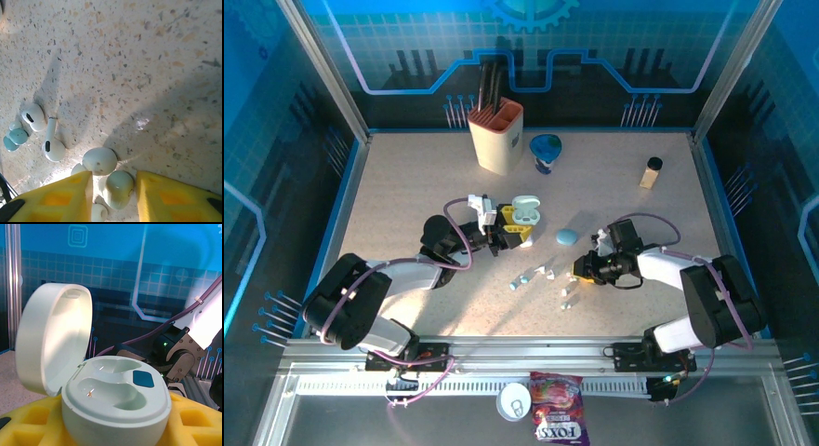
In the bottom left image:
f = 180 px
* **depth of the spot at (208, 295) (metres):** 0.310
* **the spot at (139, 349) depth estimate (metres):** 0.729
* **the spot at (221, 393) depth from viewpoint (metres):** 0.372
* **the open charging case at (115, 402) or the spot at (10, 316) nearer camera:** open charging case at (115, 402)
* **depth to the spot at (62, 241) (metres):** 0.681
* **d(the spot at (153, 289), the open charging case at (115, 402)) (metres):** 0.647
